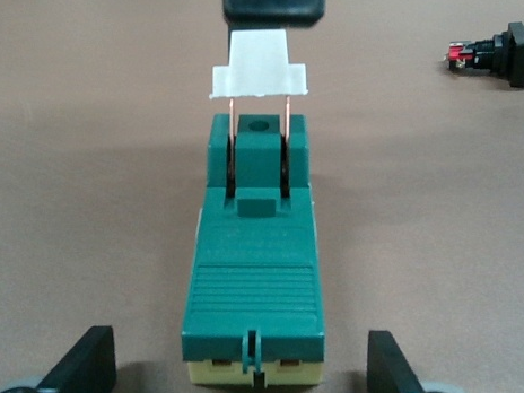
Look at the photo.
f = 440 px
claw alignment to the load switch at [254, 276]: right: 0.2 inches and up: 1.4 inches
